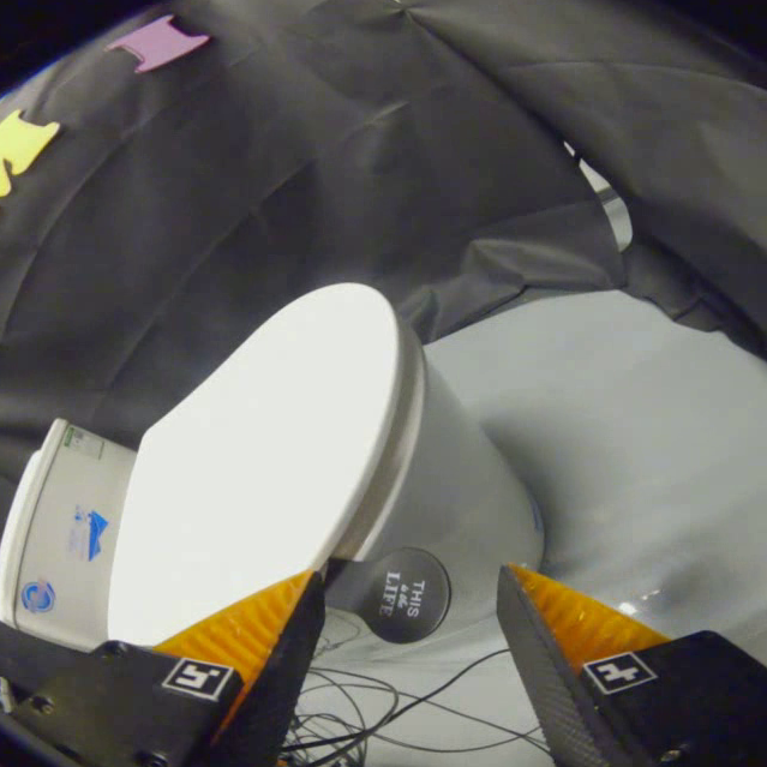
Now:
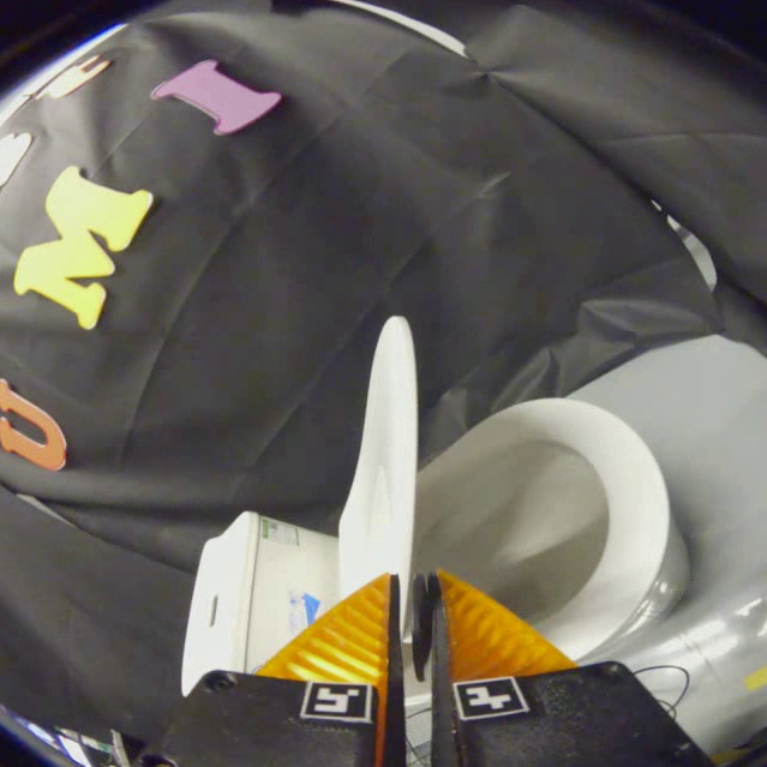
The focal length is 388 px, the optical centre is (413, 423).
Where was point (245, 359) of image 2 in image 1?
[110, 275]
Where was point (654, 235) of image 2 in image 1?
[561, 178]
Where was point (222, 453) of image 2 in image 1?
[84, 374]
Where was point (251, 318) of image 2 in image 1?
[121, 234]
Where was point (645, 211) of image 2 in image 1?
[553, 151]
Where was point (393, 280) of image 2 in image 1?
[266, 198]
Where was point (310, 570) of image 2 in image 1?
[104, 487]
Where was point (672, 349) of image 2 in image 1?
[565, 300]
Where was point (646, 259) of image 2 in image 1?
[546, 201]
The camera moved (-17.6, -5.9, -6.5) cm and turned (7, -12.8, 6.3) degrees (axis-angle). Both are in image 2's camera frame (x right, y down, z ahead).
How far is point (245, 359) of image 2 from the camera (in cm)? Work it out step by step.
In image 1: (110, 275)
Lens distortion: too large to triangulate
Estimated depth: about 88.5 cm
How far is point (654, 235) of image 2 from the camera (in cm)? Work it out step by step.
In image 1: (561, 178)
Lens distortion: too large to triangulate
Estimated depth: about 65.2 cm
